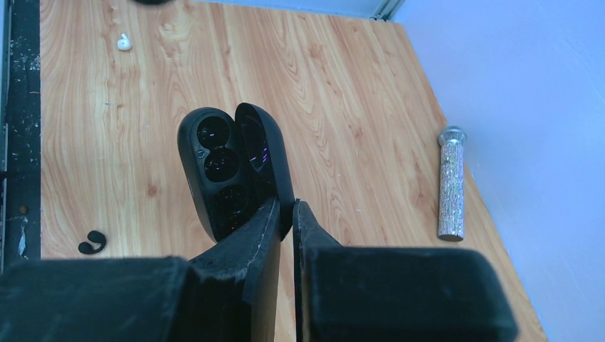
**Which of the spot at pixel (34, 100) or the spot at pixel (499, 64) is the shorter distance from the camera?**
The spot at pixel (34, 100)

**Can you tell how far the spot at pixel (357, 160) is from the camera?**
53.1 centimetres

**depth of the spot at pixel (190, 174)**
13.5 centimetres

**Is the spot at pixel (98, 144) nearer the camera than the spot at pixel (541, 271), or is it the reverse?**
The spot at pixel (98, 144)

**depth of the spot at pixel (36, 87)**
40.2 centimetres

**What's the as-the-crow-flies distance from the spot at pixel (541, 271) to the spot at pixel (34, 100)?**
82.4 centimetres

